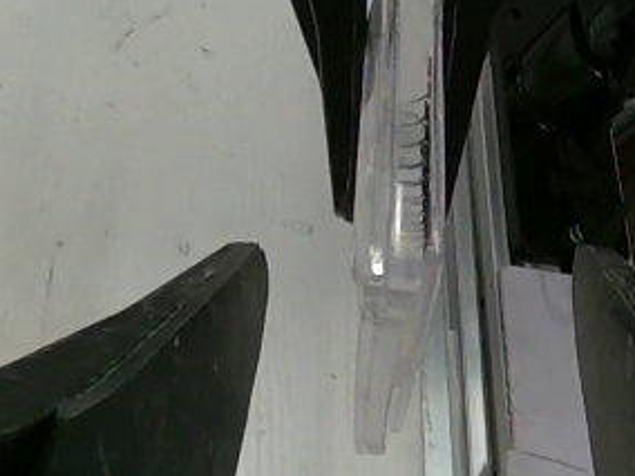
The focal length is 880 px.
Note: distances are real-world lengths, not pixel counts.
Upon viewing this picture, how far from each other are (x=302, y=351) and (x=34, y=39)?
0.579ft

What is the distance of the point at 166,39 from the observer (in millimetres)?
414

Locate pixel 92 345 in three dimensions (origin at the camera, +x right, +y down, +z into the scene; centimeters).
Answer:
(-2.5, 1.2, 10.5)

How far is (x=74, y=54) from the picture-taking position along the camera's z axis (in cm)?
39.5

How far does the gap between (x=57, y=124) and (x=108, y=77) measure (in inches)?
1.29

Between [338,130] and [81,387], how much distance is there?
0.301 ft

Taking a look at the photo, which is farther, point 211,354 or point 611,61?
point 611,61

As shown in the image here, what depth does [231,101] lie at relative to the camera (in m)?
0.412

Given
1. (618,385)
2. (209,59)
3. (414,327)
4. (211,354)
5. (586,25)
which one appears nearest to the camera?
(618,385)

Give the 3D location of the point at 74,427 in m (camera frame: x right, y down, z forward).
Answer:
(-0.021, 0.017, 0.083)

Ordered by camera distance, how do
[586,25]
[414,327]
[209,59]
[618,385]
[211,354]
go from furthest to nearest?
1. [209,59]
2. [586,25]
3. [414,327]
4. [211,354]
5. [618,385]

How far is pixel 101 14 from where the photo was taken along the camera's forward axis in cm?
40.7

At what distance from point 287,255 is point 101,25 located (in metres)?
0.133

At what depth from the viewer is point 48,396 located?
89 millimetres

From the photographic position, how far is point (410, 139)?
0.150 m

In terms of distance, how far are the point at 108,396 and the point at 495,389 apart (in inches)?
13.08

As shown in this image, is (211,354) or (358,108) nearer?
(211,354)

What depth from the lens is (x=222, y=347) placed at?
13.0cm

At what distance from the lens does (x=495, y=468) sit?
390 mm

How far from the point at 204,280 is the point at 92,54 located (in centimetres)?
29.4

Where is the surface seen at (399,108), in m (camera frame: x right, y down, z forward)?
(0.014, -0.023, 0.153)

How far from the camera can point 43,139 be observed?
1.232 feet

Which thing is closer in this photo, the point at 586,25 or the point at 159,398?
the point at 159,398
